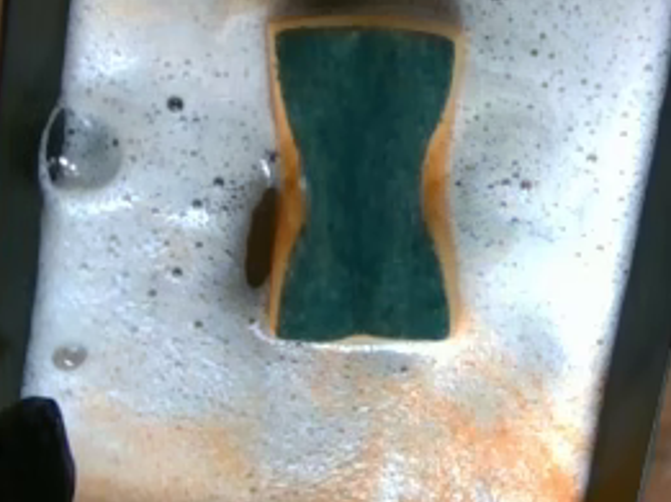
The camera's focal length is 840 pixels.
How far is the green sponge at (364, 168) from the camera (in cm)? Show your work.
Actual span ~ 9.0 cm
Endpoints: (361, 344), (368, 17)
Span in pixels = sqrt((368 - 361)**2 + (344 - 17)**2) = 327 px
Distance = focal length * actual span / span in pixels = 840 * 9.0 / 327 = 23.1 cm
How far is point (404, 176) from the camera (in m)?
0.228
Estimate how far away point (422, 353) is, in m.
0.259
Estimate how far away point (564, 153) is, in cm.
25.6
